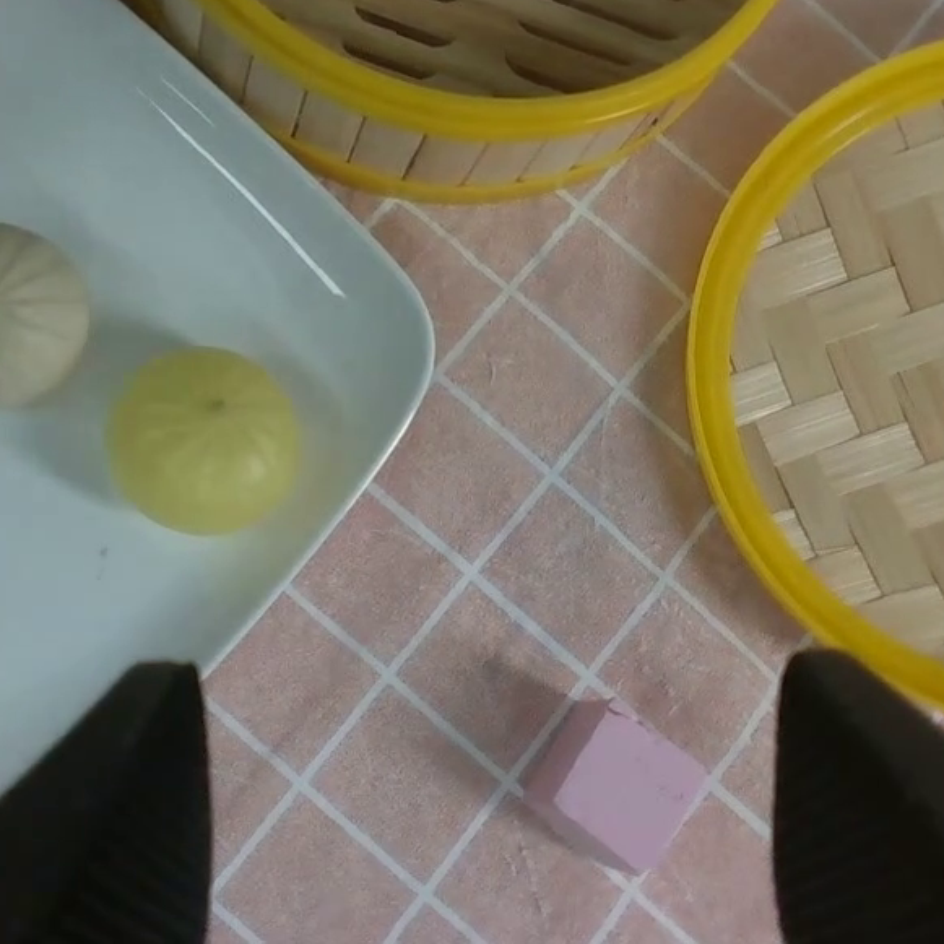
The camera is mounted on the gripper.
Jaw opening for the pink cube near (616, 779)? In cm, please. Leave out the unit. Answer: 4.3
